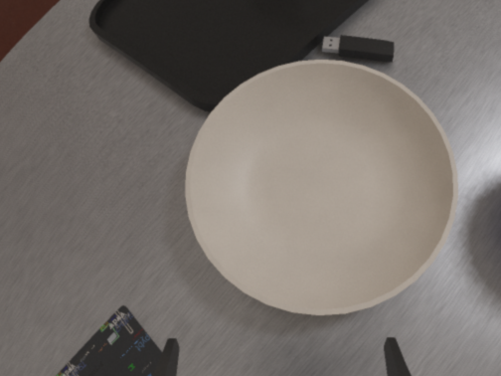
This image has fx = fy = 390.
Measured left/right from the fingertips, the card located at (108,374) sits 113 mm to the left.
Between the bowl located at (321,187) and the plug located at (360,48), the end-of-arm tool is nearest to the bowl.
The scene depth at the card located at (108,374) is 222 mm.
